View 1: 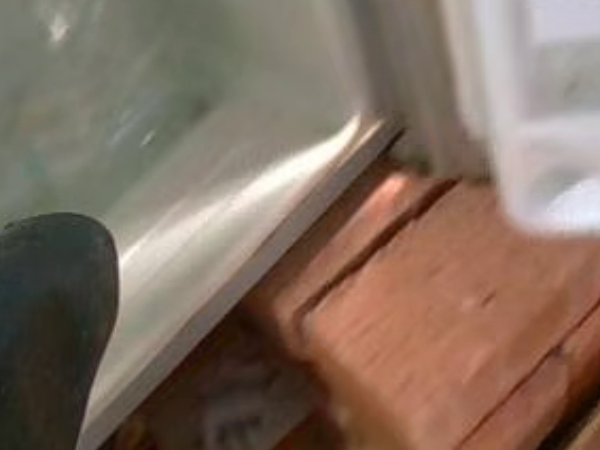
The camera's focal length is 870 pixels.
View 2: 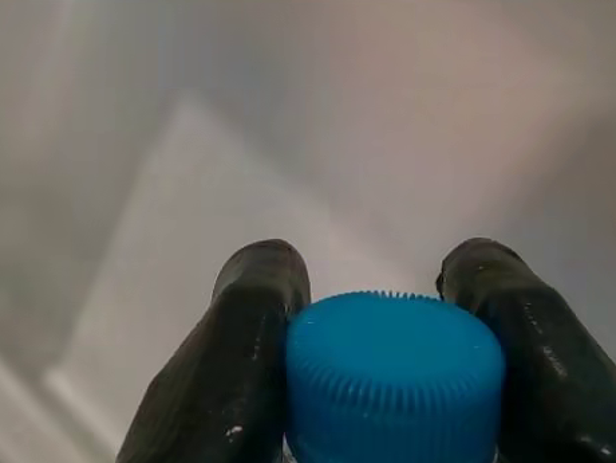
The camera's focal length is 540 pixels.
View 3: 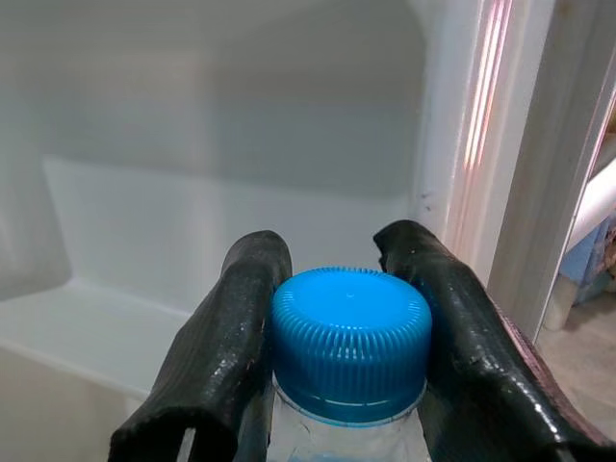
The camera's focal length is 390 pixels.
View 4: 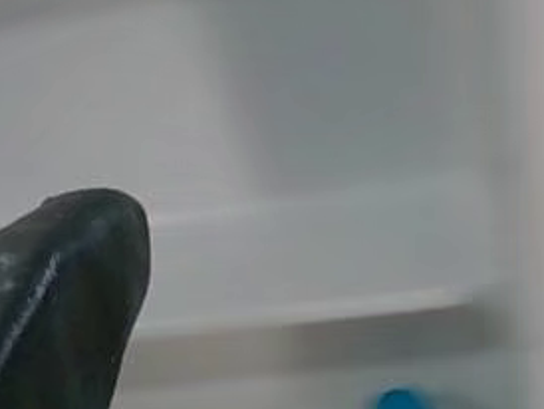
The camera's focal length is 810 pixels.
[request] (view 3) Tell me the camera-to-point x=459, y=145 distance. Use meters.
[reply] 0.099 metres
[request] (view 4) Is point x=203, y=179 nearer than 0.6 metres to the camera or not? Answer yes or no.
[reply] yes
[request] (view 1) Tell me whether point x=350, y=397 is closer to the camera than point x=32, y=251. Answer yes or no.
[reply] no
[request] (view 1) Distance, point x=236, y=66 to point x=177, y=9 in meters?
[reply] 0.052 metres
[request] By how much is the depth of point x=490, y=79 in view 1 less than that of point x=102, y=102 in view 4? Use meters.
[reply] 0.074 metres
